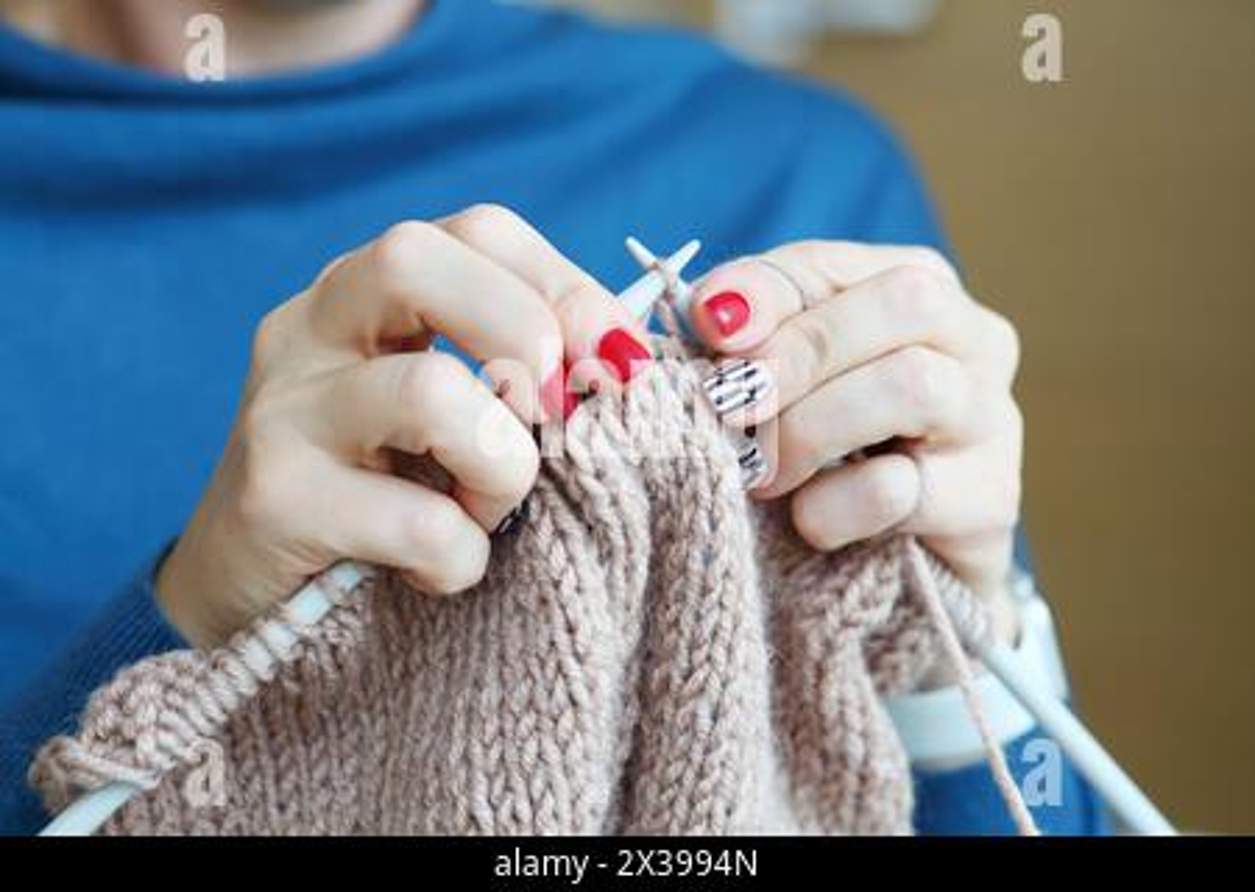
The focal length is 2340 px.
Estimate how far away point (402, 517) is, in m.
0.518
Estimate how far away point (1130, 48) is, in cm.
70.8
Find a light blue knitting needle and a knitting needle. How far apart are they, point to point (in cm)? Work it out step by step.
Light blue knitting needle: pixel (352, 570), depth ≈ 53.4 cm
Knitting needle: pixel (1013, 673), depth ≈ 57.0 cm
Offset in the image plane ≈ 15.9 cm
Depth offset = 57.0 - 53.4 = 3.6 cm
Straight-line distance = sqrt(offset in the image plane^2 + depth offset^2) = sqrt(15.9^2 + 3.6^2) = 16.3 cm
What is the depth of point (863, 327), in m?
0.551
